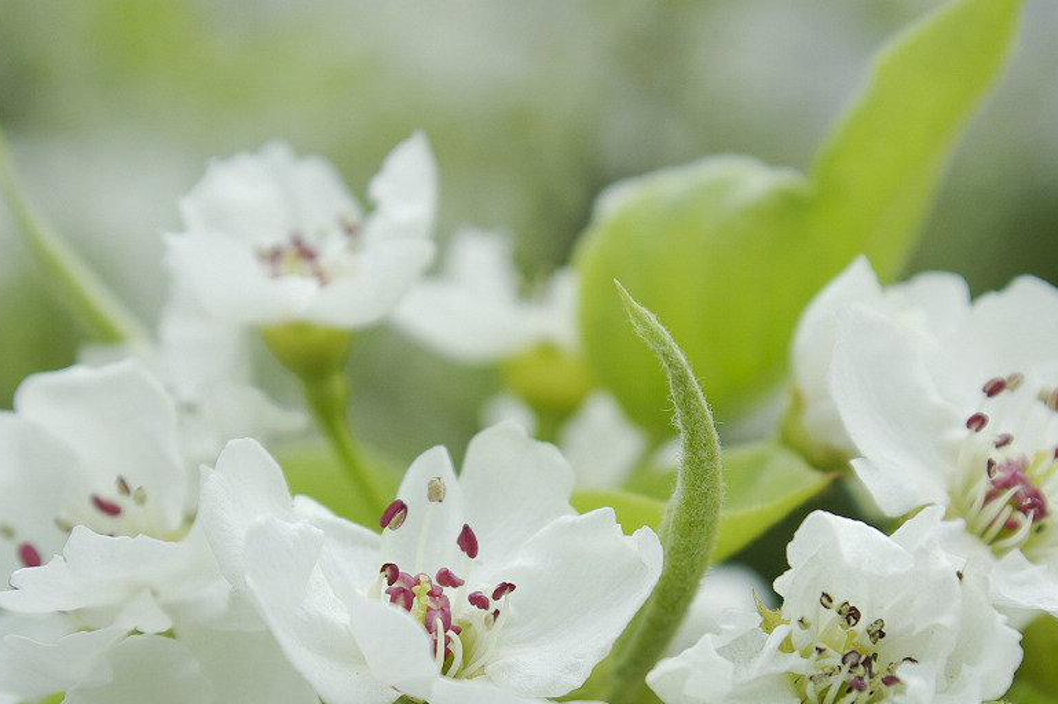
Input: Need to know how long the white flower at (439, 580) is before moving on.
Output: I'd guess 1.2 in.
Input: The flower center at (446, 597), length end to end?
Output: I'd guess 0.6 in.
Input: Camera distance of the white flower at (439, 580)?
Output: It's 5.8 in away.
